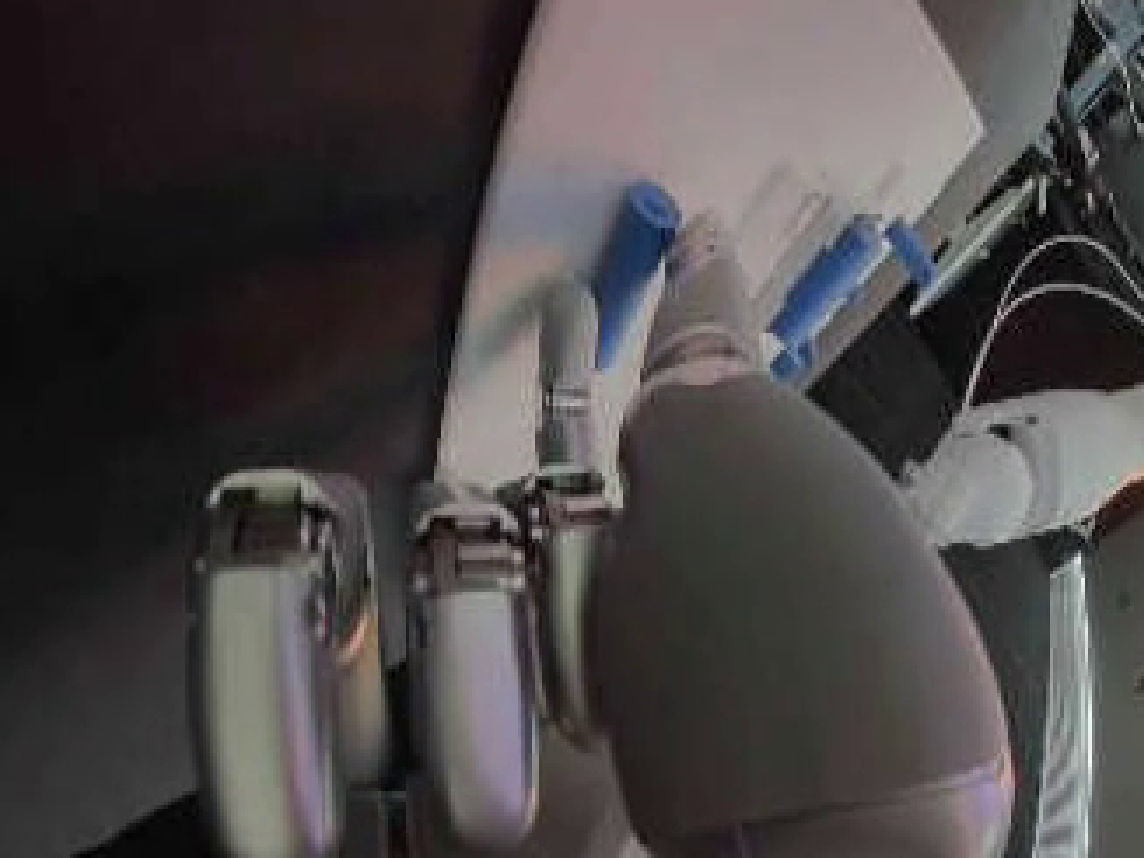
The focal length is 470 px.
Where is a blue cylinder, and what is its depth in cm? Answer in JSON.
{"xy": [834, 271], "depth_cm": 18.7}
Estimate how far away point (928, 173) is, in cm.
26.3
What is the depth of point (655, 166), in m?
0.111
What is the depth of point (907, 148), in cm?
20.9
